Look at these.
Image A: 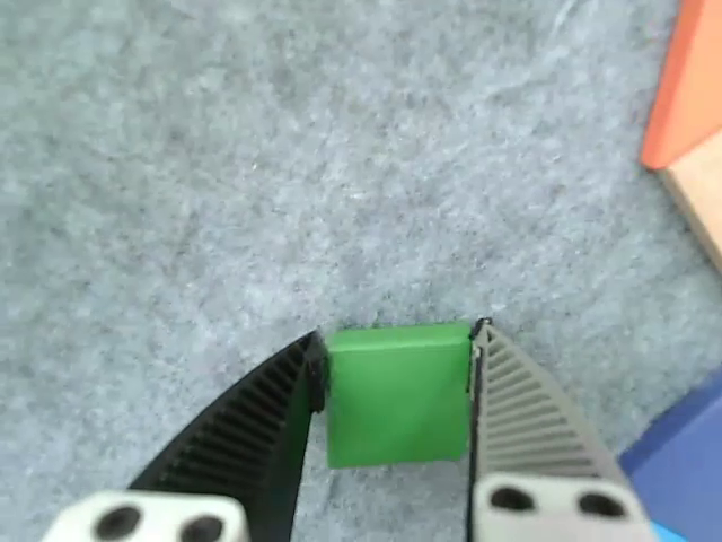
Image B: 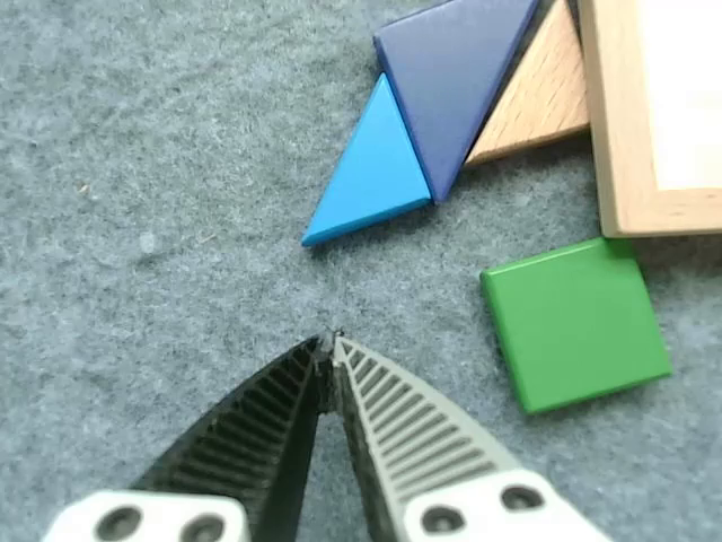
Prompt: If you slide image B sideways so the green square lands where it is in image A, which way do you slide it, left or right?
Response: left

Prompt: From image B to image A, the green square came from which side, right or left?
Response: right

